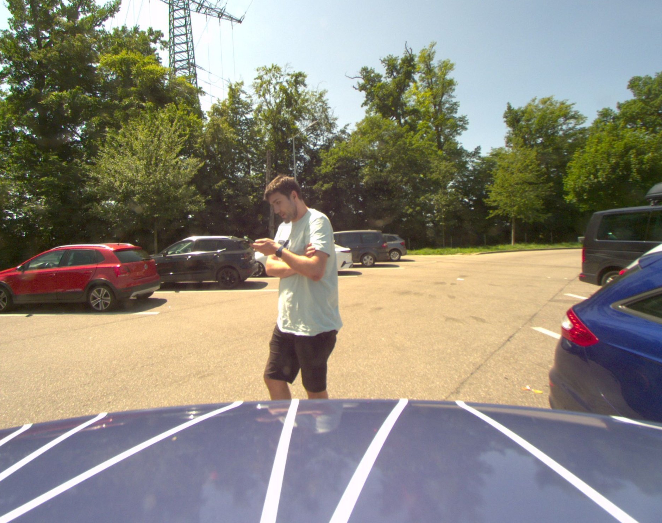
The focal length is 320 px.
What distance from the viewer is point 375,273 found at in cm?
1355

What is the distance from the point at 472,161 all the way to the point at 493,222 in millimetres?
7960

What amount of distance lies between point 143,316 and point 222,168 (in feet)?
62.0

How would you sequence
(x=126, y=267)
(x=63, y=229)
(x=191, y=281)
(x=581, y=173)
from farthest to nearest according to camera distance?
(x=581, y=173) → (x=63, y=229) → (x=191, y=281) → (x=126, y=267)

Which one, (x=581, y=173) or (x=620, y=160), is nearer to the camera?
(x=620, y=160)

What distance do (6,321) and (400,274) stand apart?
12017 millimetres

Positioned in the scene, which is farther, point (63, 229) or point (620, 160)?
point (620, 160)

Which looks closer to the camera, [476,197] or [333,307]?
[333,307]

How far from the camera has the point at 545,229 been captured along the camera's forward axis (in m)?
39.0

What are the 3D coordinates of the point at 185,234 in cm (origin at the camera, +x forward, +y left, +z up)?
(2404, 1151, 216)

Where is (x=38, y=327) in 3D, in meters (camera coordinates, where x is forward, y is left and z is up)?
(5.86, 5.83, -1.31)

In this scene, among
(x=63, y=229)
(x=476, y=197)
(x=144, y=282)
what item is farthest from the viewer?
(x=476, y=197)

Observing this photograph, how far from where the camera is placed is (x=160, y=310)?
7232mm

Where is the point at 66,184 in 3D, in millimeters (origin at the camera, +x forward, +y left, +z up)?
(18753, 17196, 4982)

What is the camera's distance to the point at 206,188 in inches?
834

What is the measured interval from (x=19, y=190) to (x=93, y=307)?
67.5 feet

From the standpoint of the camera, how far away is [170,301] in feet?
27.2

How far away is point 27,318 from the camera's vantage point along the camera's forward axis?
21.3 feet

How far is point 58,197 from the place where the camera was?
19.1 metres

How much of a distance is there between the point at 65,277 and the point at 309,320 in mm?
7138

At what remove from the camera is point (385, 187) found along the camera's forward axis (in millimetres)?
28383

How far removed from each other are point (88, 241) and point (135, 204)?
7.27m

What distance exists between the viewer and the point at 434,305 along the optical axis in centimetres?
763
